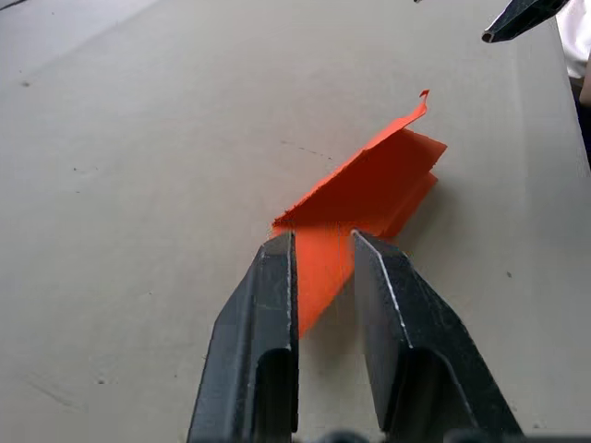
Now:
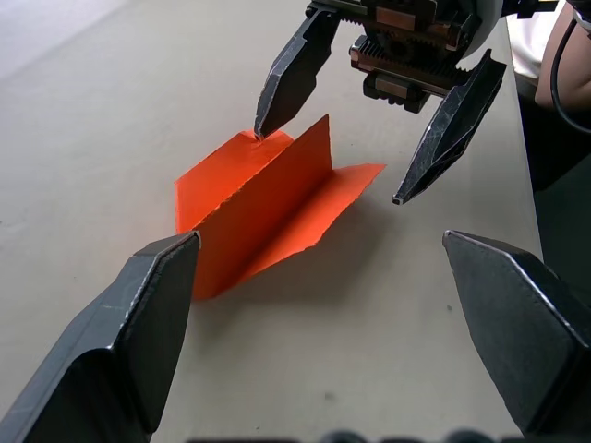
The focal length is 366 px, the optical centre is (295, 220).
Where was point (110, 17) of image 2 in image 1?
out of view
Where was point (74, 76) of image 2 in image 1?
[138, 45]
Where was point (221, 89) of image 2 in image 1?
[275, 62]
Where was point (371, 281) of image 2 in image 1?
[428, 243]
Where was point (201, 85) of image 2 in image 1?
[256, 58]
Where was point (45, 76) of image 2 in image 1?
[112, 44]
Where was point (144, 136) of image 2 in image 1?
[204, 100]
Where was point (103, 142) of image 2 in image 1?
[166, 103]
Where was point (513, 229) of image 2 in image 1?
[572, 204]
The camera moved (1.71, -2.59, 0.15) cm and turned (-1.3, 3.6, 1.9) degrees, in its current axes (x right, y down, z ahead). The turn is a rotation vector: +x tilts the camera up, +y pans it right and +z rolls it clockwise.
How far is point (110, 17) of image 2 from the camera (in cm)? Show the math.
In image 1: out of view, so can't triangulate
Depth by eye ≈ 27.4 cm
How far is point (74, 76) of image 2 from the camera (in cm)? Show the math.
In image 1: (138, 45)
Lens distortion: small
Without the rotation = (138, 45) rotated by (1.3, -3.6, -1.9) degrees = (102, 35)
Shift in y = 35 - 76 = -41 px
Pixels from centre = 35 - 220 = -185 px
Depth = (focal length × move down - pixels from centre × move ahead) / shift = (366 × (-2.59) - (-185) × 0.15) / (-41) = (-947.94 - (-27.75)) / (-41) = -920.19 / (-41) = 22.4 cm
